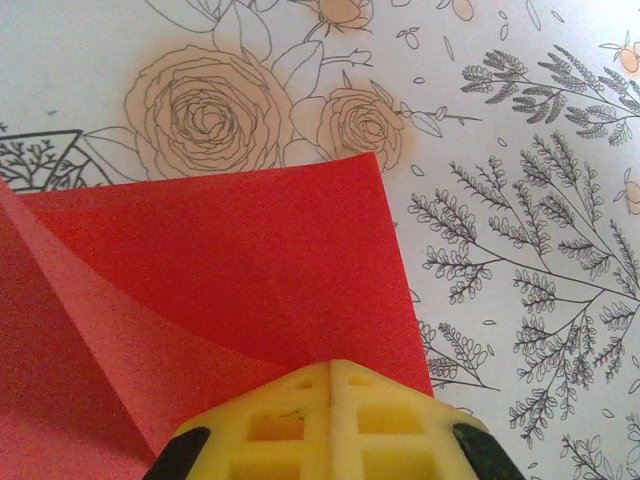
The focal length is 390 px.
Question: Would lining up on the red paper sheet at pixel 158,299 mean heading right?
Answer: no

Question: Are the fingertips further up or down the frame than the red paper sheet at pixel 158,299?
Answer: down

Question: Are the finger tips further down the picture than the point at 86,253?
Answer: yes

